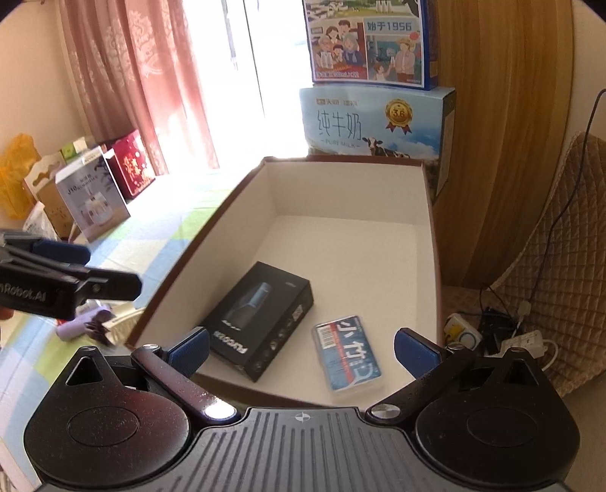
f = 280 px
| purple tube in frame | Yes. |
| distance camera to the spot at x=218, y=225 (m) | 0.33 |
